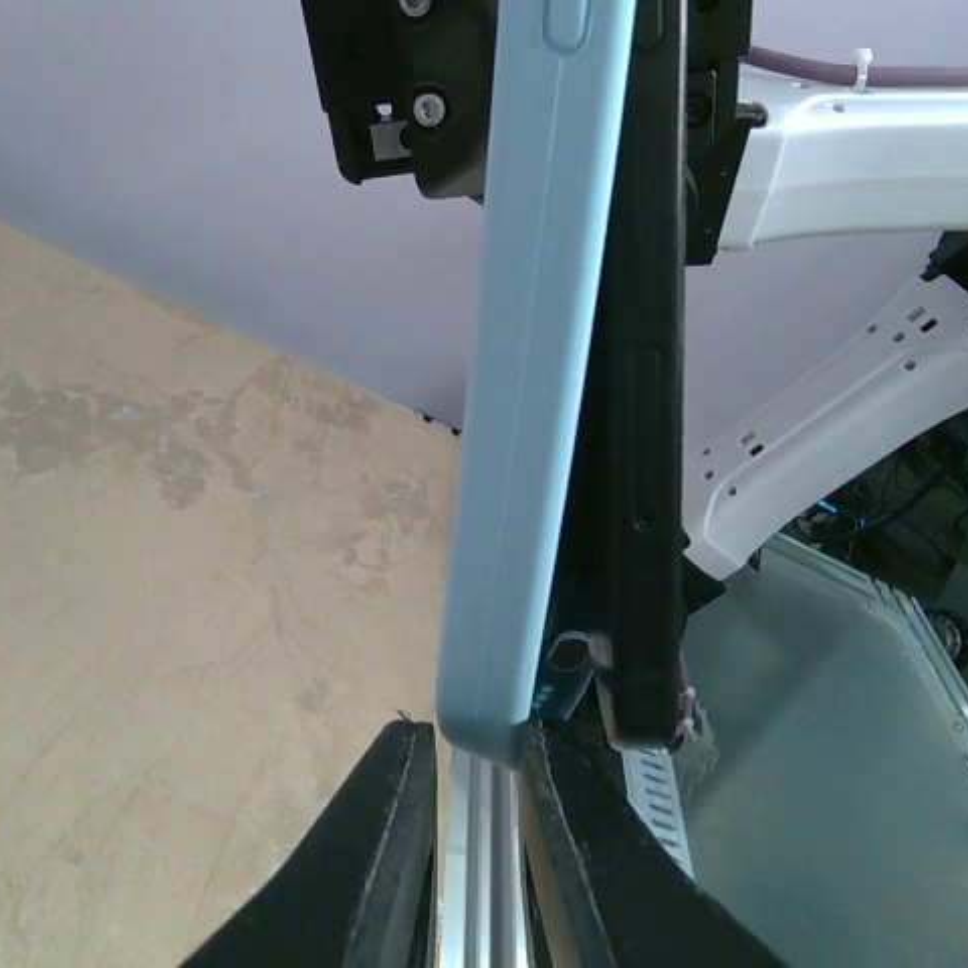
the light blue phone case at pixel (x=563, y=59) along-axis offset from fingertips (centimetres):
0.6
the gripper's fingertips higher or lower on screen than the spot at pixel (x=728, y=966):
higher
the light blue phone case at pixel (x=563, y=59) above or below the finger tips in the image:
above
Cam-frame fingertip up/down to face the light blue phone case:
up
